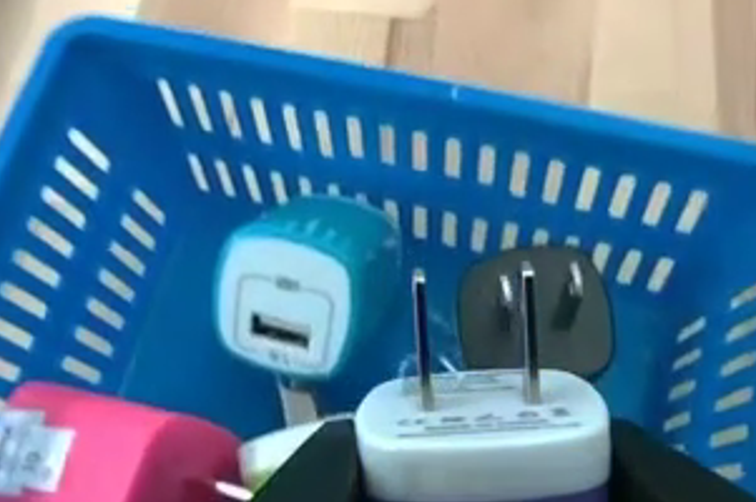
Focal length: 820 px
Operator: Does the width of the small blue-and-white plug adapter near x=310, y=264 exceed 2 cm?
Robot: yes
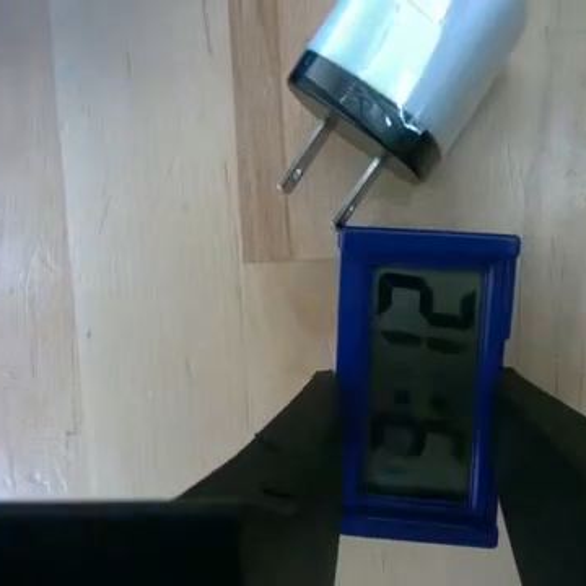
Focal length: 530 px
Operator: Does the width of the blue clock near x=427, y=282 exceed 1 cm?
Robot: yes
